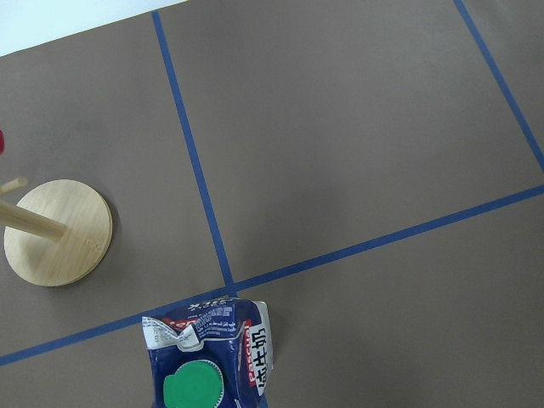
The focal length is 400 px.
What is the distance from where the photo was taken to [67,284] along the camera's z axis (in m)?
0.461

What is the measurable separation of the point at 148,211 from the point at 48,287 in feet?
0.470

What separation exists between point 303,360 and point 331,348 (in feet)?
0.111

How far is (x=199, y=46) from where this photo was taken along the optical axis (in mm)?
534

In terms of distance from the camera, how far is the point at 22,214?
0.390 meters

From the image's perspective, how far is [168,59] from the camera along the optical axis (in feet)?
1.744

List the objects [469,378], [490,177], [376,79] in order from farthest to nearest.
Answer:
[376,79] → [490,177] → [469,378]

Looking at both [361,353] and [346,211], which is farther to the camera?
[346,211]

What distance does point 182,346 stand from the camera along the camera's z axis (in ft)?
0.829

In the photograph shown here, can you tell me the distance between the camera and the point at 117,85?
52.5 cm

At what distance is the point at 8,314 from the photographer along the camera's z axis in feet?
1.494

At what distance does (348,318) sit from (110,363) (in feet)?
0.877

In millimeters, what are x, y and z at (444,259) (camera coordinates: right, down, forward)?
(196, 61, 449)

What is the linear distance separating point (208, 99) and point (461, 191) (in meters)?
0.332

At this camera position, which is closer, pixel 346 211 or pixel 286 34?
pixel 346 211

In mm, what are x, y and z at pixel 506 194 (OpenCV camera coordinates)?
(275, -14, 464)

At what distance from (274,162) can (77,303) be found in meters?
0.283

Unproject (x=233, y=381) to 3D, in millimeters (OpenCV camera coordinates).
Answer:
(-25, 111, 250)

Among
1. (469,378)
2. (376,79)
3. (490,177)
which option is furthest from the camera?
(376,79)

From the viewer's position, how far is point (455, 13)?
52.8 centimetres

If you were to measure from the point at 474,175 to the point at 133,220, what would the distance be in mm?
412

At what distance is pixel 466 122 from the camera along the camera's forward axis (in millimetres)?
489

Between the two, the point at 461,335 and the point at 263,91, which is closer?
the point at 461,335
